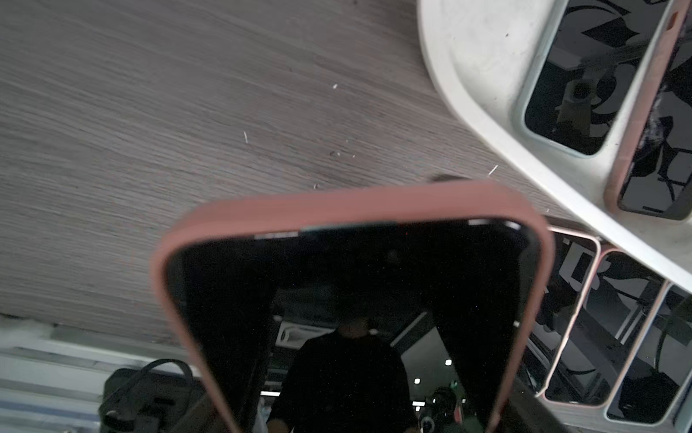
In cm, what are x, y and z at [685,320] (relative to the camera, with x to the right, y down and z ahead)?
(31.1, 9.0, 24.8)

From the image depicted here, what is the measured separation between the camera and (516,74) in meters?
0.20

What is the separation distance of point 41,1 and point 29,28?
0.053 feet

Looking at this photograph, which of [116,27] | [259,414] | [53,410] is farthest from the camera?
[53,410]

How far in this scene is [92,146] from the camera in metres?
0.20

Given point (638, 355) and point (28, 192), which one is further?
point (638, 355)

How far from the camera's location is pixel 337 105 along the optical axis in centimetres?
19.9

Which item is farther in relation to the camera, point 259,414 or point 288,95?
point 288,95

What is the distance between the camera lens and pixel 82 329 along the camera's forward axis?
0.743ft

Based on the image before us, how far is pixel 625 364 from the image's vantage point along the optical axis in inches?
10.09

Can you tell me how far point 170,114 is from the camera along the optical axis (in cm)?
19.6

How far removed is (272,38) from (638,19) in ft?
0.80

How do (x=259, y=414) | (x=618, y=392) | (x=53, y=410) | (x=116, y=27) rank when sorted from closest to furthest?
(x=259, y=414) → (x=116, y=27) → (x=53, y=410) → (x=618, y=392)

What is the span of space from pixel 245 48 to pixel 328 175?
0.299 ft

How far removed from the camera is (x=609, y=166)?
0.21 metres

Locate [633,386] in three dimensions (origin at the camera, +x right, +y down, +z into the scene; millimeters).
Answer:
(278, 154, 263)

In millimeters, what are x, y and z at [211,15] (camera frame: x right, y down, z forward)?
(-82, -115, 185)

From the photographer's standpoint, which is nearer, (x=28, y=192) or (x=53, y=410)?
(x=28, y=192)

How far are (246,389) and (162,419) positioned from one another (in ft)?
0.76

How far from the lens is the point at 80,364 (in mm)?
231

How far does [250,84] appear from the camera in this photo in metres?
0.19

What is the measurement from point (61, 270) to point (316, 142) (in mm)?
199

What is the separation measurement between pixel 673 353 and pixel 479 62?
318 millimetres
